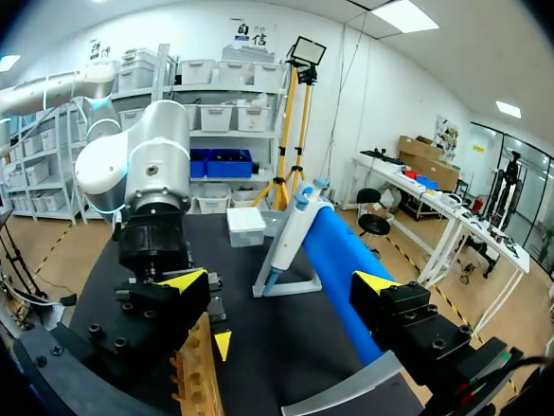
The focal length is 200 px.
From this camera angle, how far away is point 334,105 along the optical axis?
224.2cm

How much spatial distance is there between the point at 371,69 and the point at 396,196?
1924 millimetres

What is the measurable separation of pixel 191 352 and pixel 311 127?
248.1 cm

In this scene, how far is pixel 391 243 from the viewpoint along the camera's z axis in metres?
2.040

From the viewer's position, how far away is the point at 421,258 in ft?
5.765

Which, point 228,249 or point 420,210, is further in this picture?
point 420,210

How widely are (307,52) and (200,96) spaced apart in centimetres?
118.8

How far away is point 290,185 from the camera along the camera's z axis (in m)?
2.425

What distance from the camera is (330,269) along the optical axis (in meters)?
0.212

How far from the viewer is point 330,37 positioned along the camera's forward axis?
1.782 metres

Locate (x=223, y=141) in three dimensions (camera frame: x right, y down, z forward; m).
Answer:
(-0.614, -0.761, 2.161)

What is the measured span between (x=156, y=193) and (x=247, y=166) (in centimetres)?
159.5

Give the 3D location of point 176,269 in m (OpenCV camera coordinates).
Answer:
(-0.109, 0.067, 0.189)

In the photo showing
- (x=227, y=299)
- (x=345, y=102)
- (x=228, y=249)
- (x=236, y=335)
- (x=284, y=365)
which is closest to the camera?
(x=284, y=365)

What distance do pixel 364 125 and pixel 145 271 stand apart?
295.8cm

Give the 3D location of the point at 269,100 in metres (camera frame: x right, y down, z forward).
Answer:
(-0.090, -1.186, 1.994)

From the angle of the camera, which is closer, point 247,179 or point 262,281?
point 262,281

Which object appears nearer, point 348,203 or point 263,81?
point 263,81

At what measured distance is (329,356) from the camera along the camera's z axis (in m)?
0.294

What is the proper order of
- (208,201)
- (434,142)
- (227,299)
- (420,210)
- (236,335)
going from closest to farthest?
(236,335) < (227,299) < (208,201) < (420,210) < (434,142)

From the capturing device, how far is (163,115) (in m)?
0.253

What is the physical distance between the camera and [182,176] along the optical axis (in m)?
0.236

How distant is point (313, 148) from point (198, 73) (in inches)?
65.19
